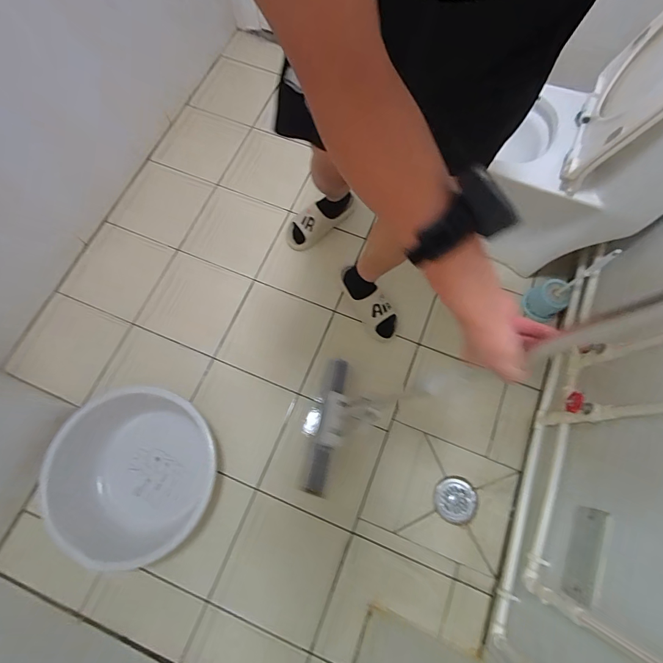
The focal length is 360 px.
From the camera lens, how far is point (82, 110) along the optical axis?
1178mm

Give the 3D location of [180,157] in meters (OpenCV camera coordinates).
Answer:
(-0.635, -0.730, 1.524)

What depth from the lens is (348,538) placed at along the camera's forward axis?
1.04 metres

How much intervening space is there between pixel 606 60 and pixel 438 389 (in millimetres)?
977

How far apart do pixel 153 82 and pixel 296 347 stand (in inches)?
46.63

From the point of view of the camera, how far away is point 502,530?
1.04 m

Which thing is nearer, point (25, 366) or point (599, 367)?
point (599, 367)

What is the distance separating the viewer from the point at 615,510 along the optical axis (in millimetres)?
711

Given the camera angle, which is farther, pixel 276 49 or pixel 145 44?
pixel 276 49

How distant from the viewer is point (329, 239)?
4.164 ft

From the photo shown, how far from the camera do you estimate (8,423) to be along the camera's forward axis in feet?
3.53

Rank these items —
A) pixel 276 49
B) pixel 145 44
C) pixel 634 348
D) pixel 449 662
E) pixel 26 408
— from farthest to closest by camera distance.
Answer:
pixel 276 49
pixel 145 44
pixel 26 408
pixel 449 662
pixel 634 348

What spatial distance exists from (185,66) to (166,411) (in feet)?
4.54

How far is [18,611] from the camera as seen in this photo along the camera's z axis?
1021 millimetres

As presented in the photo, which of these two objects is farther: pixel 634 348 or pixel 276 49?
pixel 276 49

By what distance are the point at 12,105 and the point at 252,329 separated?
86.6cm

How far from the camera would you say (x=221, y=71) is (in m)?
1.59

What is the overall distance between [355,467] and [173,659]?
667 mm

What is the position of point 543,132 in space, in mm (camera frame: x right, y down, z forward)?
(586, -549, 1001)

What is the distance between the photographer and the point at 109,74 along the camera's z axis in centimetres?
125.3

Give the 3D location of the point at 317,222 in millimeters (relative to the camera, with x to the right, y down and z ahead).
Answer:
(-50, -382, 1270)

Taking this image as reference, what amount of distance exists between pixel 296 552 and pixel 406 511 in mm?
335

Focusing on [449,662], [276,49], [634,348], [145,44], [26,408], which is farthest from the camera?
[276,49]
